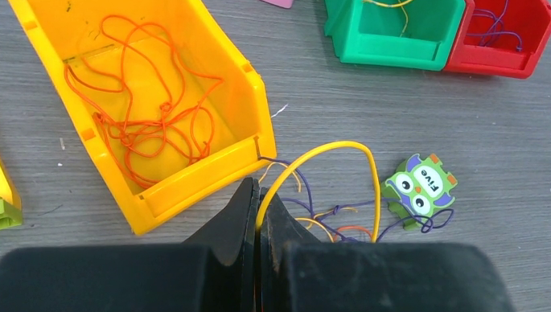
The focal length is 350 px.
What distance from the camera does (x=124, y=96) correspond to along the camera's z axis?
0.29 meters

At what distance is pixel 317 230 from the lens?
0.29 metres

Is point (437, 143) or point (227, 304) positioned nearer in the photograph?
point (227, 304)

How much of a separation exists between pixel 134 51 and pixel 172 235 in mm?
170

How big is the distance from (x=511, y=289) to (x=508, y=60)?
0.804ft

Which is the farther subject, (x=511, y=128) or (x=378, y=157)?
(x=511, y=128)

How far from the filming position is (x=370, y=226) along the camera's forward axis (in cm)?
30.8

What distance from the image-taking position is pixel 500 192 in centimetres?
36.2

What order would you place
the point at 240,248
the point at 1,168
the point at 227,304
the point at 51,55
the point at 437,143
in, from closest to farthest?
the point at 227,304
the point at 240,248
the point at 51,55
the point at 1,168
the point at 437,143

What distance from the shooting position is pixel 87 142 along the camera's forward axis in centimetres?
19.5

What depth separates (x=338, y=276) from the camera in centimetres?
3.3

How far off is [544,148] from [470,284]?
0.48m

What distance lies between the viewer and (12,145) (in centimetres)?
25.7

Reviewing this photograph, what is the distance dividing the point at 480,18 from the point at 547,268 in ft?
1.02

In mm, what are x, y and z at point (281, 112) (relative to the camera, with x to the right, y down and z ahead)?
(6, -42, 333)

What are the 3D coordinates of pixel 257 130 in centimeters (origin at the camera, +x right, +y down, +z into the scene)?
(-1.3, -1.9, 26.2)

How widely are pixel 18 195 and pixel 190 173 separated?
126 millimetres

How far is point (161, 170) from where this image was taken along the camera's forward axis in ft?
0.91

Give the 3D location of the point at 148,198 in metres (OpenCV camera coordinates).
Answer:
(-0.083, 0.027, 0.224)

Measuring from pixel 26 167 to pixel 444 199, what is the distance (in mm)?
346

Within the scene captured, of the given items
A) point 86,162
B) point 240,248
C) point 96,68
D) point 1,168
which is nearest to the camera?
point 240,248

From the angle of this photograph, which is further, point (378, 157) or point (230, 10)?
point (230, 10)

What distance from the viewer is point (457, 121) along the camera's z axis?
388mm
